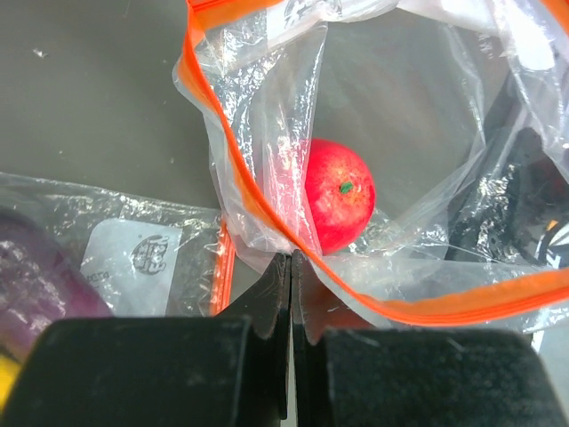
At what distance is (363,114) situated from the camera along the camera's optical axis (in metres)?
0.331

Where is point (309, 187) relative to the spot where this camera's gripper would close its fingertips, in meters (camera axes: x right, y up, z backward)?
(0.011, 0.034, -0.048)

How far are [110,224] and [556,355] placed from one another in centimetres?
43.1

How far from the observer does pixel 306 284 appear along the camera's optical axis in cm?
10.3

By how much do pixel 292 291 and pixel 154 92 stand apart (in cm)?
20.9

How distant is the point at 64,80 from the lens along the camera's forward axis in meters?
0.225

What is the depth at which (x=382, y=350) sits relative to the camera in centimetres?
3.2

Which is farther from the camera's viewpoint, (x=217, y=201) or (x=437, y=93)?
(x=437, y=93)

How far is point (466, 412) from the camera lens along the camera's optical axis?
0.095 feet

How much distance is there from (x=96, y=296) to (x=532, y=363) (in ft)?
0.634

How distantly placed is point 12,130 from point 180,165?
0.098 m

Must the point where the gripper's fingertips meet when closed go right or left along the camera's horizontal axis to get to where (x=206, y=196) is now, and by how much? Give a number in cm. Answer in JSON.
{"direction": "left", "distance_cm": 5.9}

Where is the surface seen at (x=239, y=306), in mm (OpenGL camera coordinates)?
(-12, -23, -87)

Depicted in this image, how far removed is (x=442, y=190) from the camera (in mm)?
341

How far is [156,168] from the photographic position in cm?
23.6

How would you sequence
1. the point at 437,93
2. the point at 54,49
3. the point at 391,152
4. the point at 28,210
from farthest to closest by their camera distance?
the point at 437,93
the point at 391,152
the point at 54,49
the point at 28,210

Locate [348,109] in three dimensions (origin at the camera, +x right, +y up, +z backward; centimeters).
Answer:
(5.6, 9.8, -32.5)

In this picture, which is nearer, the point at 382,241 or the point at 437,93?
the point at 382,241

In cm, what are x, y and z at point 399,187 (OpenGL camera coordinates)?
(10.4, 2.5, -32.7)

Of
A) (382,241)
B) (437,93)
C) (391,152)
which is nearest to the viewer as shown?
(382,241)

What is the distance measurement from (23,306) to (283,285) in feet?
0.436

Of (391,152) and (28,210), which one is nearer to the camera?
(28,210)

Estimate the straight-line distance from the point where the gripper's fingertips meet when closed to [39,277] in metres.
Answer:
0.122

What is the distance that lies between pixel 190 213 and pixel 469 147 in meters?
0.300

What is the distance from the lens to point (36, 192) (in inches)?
7.94

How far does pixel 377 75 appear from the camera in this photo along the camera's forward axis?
0.341 meters

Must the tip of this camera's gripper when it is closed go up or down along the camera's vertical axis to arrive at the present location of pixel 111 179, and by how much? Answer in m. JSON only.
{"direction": "up", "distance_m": 0.042}
